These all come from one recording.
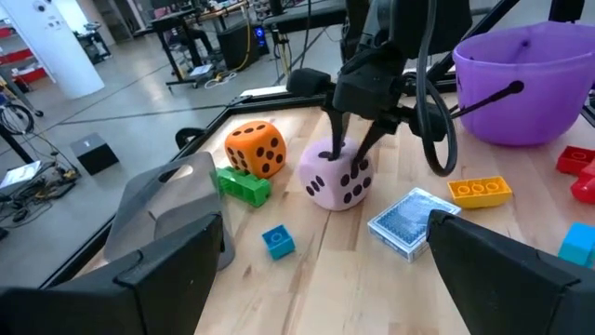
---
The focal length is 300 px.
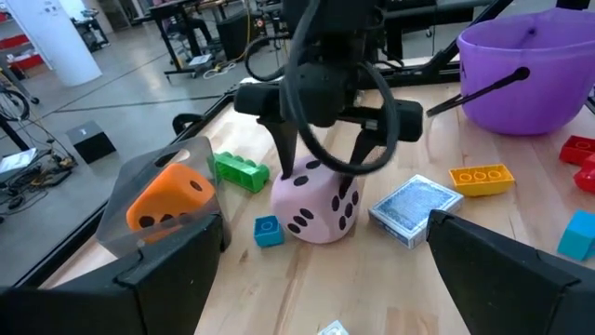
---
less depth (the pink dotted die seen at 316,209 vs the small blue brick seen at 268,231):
the pink dotted die
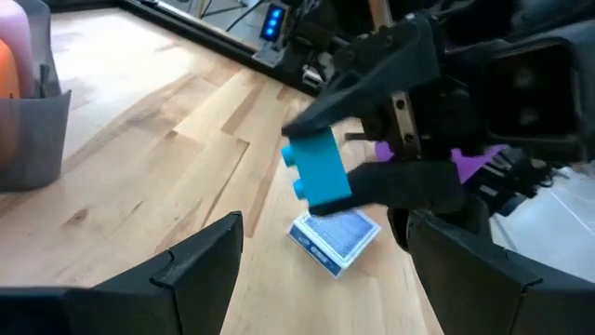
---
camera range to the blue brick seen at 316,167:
125 millimetres
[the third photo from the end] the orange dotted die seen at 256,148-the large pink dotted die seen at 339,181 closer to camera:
the large pink dotted die
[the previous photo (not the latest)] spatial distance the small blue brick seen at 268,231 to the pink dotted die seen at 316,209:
85 millimetres
